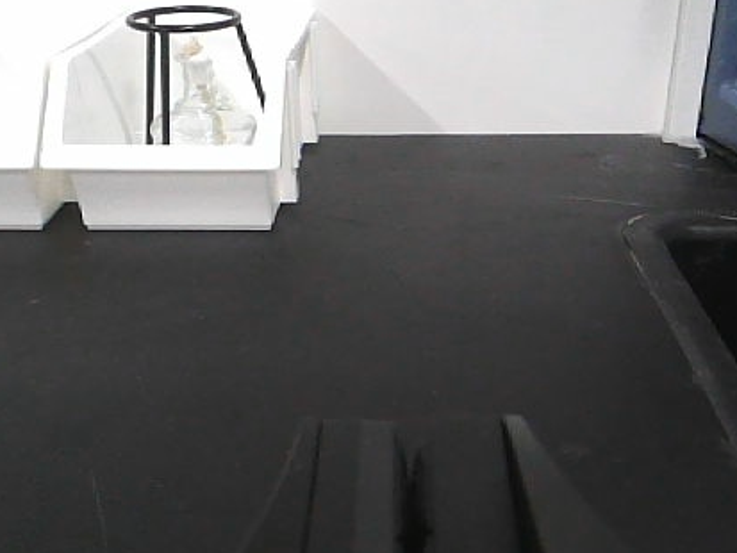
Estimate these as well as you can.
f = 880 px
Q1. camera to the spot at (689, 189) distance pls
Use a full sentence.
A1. Measured from the camera, the spot at (689, 189) is 663 mm away.

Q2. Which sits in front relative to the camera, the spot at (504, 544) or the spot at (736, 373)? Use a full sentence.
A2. Comparing how far the spot at (504, 544) and the spot at (736, 373) are from the camera, the nearer is the spot at (504, 544).

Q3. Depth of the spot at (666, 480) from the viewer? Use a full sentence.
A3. The range from the camera to the spot at (666, 480) is 372 mm.

